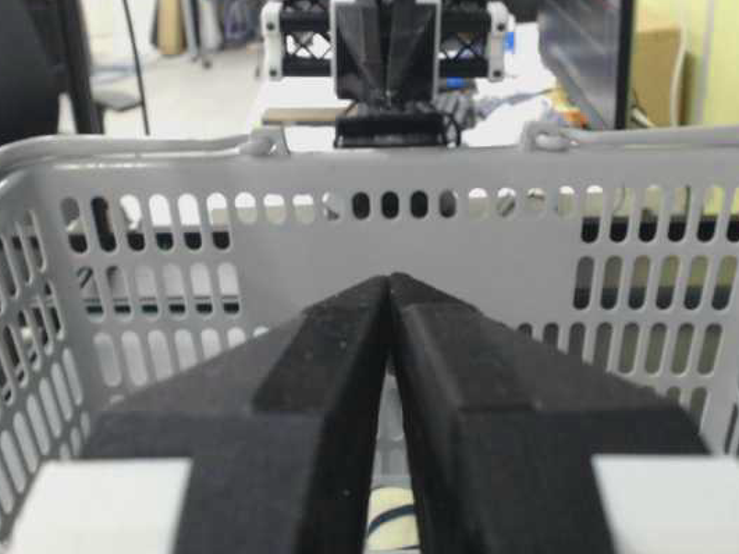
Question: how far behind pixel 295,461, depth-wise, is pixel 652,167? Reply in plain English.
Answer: Pixel 652,167 sits 15.1 inches further back.

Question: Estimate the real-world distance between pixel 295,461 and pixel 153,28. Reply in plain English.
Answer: They're about 168.4 inches apart.

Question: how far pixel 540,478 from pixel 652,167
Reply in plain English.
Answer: roughly 16.3 inches

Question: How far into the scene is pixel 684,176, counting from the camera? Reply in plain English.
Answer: Roughly 18.3 inches.

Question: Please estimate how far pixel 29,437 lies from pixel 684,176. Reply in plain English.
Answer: 14.2 inches

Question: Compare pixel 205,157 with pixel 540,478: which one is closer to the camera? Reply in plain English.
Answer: That's pixel 540,478.

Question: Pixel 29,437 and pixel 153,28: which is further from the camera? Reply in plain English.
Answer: It would be pixel 153,28.

